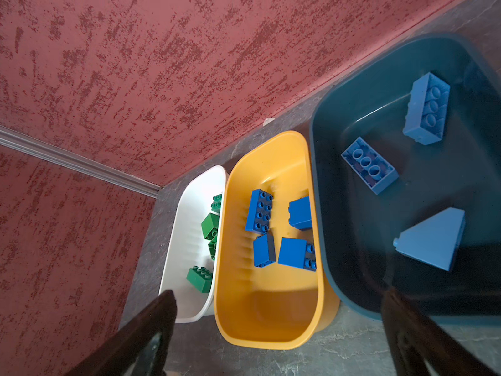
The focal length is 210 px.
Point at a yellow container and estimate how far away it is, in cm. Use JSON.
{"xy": [276, 303], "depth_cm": 28.7}
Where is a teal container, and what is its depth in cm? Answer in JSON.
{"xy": [493, 171], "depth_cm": 18.8}
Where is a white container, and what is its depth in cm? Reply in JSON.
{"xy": [189, 253], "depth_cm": 43.2}
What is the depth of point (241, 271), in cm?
31.8
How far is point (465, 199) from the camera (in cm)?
19.5
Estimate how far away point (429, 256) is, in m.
0.173
